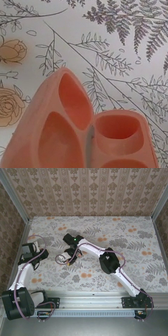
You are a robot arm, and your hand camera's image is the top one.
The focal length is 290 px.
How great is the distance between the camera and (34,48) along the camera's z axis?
215 mm

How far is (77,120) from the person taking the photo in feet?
0.295

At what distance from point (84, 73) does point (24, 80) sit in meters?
0.045

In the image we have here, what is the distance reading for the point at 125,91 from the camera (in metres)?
0.227

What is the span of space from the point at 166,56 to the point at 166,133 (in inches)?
2.66

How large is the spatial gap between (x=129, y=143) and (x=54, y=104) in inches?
1.11

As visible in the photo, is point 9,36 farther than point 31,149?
Yes

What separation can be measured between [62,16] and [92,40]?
0.029 m

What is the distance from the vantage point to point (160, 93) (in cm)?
23.6

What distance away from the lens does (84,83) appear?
21.9cm

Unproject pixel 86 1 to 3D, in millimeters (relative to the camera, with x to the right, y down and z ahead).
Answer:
(3, -68, 237)

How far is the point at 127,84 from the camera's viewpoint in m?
0.229

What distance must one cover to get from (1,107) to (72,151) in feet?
0.440

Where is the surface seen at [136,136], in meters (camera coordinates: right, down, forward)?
(0.017, 0.017, 0.090)

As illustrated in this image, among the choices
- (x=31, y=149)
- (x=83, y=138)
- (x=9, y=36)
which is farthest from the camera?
(x=9, y=36)

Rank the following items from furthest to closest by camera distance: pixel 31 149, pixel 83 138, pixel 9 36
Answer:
1. pixel 9 36
2. pixel 83 138
3. pixel 31 149

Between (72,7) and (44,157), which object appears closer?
(44,157)

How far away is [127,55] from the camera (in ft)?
0.773

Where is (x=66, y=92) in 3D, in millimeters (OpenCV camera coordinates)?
(-5, 3, 91)

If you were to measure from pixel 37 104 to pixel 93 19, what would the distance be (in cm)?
17.0

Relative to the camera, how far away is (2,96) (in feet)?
0.659

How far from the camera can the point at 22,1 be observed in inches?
8.71

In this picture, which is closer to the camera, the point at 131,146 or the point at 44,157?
the point at 44,157
